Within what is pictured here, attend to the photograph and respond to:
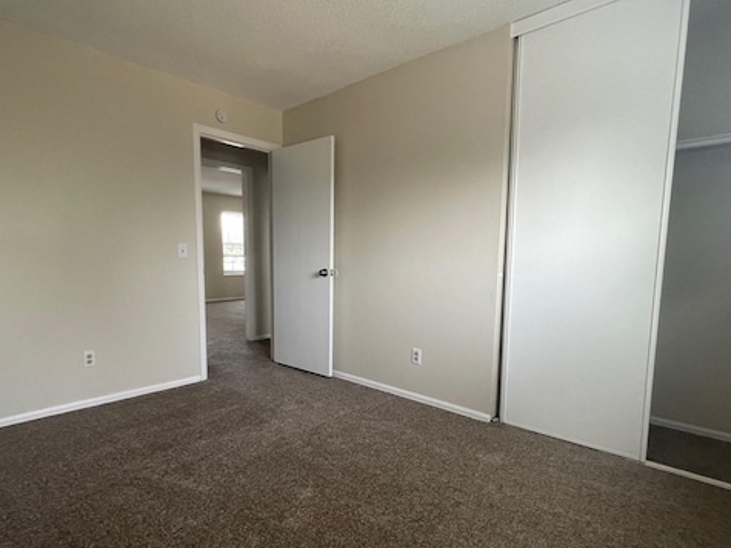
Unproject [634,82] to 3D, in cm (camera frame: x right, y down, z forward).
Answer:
(142, -100, 228)

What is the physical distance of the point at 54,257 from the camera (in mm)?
2636

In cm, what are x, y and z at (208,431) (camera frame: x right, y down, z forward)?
(-102, 103, 242)

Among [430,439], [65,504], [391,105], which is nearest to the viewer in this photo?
[65,504]

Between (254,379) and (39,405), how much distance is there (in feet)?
5.14

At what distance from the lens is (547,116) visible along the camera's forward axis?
2.55 m

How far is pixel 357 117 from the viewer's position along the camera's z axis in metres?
3.48

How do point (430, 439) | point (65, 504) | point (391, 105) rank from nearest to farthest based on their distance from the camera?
1. point (65, 504)
2. point (430, 439)
3. point (391, 105)

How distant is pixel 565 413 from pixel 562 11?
2370 mm

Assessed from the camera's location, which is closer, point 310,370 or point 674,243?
point 674,243

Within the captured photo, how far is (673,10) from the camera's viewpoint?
2.17 m

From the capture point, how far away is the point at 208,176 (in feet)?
23.5

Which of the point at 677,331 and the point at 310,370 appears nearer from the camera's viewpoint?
the point at 677,331

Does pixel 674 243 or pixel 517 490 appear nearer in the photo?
pixel 517 490

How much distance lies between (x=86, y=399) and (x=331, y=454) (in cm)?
196

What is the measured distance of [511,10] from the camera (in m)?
2.53

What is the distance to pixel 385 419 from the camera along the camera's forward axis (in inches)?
106

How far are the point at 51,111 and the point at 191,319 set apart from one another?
1753 mm

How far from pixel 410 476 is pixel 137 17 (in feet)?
10.1

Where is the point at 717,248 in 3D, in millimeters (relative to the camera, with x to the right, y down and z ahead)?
(2203, -139, 2630)

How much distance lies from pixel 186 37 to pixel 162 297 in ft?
6.20

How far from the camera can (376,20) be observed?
2580 millimetres

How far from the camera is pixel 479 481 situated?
1954 millimetres
